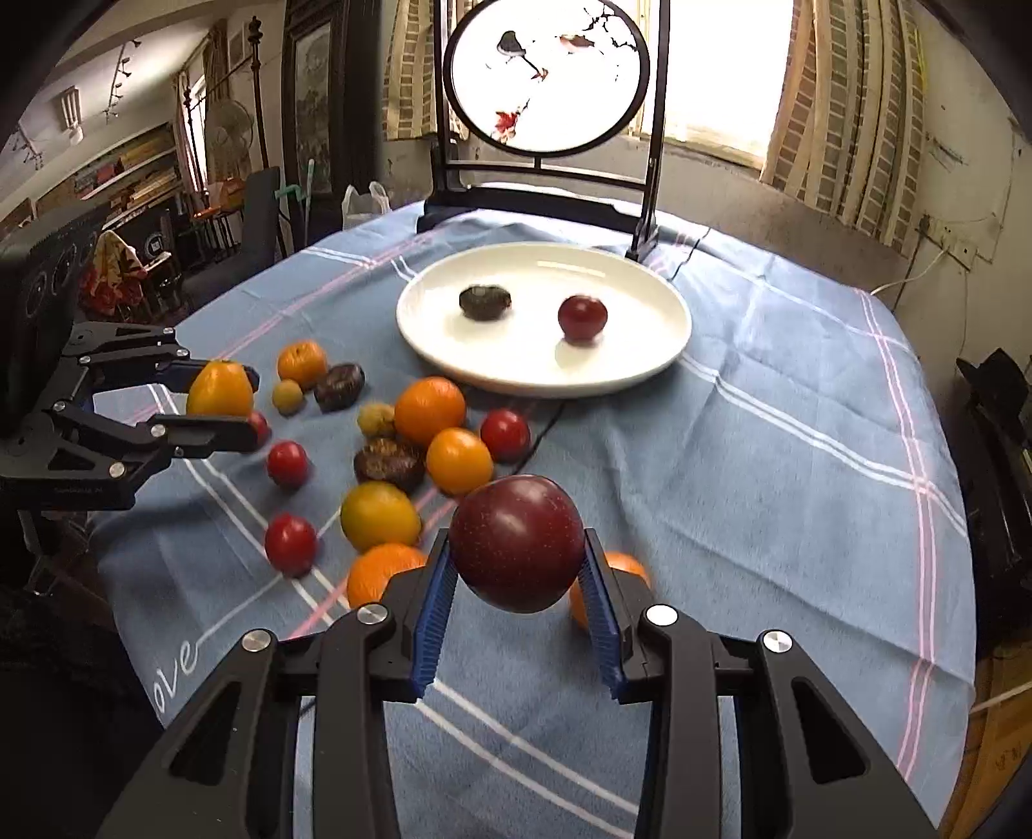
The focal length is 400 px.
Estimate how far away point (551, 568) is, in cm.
9.9
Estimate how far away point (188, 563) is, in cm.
17.1
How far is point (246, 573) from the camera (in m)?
0.177
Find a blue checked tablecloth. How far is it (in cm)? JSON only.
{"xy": [774, 485], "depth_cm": 22.7}
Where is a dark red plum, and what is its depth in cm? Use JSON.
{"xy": [518, 544], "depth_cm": 9.8}
